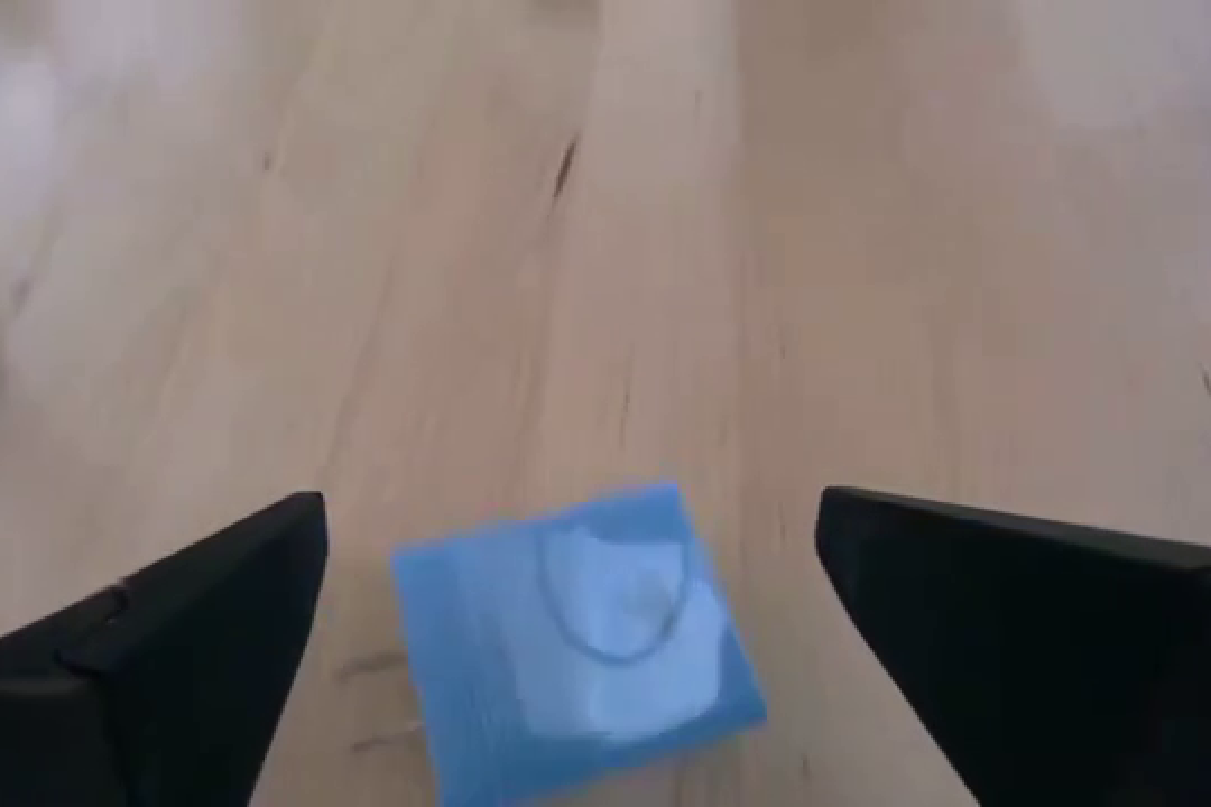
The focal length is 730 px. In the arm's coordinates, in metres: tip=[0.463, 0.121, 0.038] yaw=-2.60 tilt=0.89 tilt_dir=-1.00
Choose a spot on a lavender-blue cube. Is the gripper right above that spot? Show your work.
Lavender-blue cube: at (579, 635)
Spot straight below the gripper: (577, 571)
Offset right in the picture ≈ 0.001 m
Offset up in the picture ≈ -0.011 m
Picture right, in the arm's axes = (cos(yaw), sin(yaw)) = (cos(-2.60), sin(-2.60)) = (-0.857, -0.516)
Picture up, in the arm's axes = (-sin(yaw), cos(yaw)) = (0.516, -0.857)
Move = offset right × picture right + offset up × picture up = 0.001 × (-0.857, -0.516) + (-0.011) × (0.516, -0.857) = (-0.007, 0.009) m
Target = tip + move = (0.463, 0.121) + (-0.007, 0.009) = (0.456, 0.130) m
Length of the move = √((-0.007)² + 0.009²) = 0.011 m
Lined up (within 0.02 m)? 0.011 < 0.02, so yes
